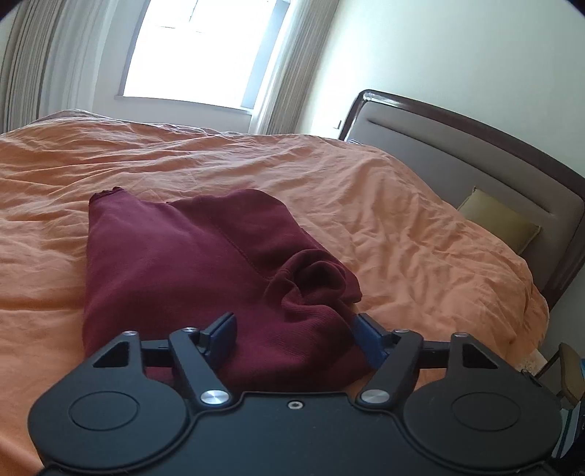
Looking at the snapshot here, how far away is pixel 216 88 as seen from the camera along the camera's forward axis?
2.693 m

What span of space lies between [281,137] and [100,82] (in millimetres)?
2161

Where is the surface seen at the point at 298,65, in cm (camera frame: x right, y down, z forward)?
(2.3, -192.0, 233.1)

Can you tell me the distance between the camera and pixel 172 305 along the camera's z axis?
0.523ft

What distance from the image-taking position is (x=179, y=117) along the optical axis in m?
2.266

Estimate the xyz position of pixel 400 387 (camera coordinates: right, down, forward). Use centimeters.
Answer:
(2.9, 3.7, 6.5)

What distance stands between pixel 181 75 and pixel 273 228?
3.127 meters

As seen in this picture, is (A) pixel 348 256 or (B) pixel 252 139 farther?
(B) pixel 252 139

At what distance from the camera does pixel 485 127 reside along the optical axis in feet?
3.403

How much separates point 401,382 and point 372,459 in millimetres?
31

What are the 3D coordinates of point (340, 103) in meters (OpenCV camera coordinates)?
(0.395, -1.326, 2.158)

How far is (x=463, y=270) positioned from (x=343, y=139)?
170.8 cm

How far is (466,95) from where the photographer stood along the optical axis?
1.173 metres

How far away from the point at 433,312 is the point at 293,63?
9.243ft

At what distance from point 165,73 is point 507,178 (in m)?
3.172

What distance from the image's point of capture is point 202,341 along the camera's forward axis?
108 mm

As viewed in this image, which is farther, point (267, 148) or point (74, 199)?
point (267, 148)

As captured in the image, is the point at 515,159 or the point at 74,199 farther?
the point at 515,159

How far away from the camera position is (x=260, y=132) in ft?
8.529

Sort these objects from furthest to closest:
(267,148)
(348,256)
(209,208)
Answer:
(267,148) > (348,256) > (209,208)

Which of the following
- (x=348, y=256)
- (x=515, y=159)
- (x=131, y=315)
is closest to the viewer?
(x=131, y=315)

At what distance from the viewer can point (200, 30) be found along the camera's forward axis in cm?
216.9

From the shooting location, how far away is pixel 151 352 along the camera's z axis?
0.091 metres
